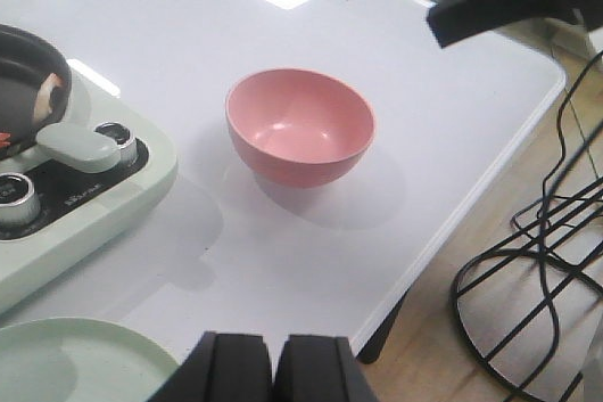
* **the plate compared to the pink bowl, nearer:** plate
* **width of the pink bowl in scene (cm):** 13.0
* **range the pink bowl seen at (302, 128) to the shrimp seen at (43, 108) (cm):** 23.9
